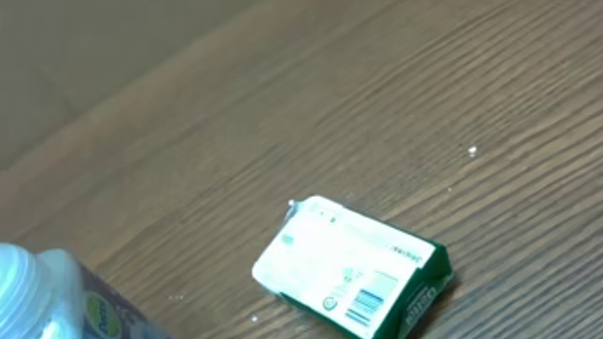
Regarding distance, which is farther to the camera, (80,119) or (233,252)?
(80,119)

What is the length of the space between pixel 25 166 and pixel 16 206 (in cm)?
6.9

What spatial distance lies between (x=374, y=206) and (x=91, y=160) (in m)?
0.313

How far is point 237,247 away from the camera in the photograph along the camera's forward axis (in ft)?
1.151

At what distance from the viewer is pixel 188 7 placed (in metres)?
0.593

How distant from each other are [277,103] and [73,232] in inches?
7.51

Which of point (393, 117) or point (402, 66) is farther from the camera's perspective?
point (402, 66)

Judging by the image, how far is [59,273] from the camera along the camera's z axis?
0.705 ft

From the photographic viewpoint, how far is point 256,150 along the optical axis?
41.5cm

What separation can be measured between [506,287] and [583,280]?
32mm

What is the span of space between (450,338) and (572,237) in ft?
0.239

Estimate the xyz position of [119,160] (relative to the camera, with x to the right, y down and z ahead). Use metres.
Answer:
(-0.158, -0.007, 0.503)

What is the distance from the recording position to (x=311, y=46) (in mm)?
486

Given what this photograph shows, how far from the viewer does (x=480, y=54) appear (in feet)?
1.219

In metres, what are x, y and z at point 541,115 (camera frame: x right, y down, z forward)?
(0.134, -0.030, 0.309)

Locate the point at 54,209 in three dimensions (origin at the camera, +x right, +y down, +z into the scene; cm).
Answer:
(-21.1, 3.5, 49.5)

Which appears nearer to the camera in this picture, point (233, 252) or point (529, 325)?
point (529, 325)

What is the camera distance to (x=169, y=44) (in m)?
0.606

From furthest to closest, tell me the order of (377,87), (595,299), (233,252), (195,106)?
(195,106) > (377,87) > (233,252) > (595,299)

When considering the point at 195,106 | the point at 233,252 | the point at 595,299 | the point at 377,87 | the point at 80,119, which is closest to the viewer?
the point at 595,299

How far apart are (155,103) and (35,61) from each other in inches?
5.24

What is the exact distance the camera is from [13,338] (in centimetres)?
19.3

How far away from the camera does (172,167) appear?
45.3 centimetres
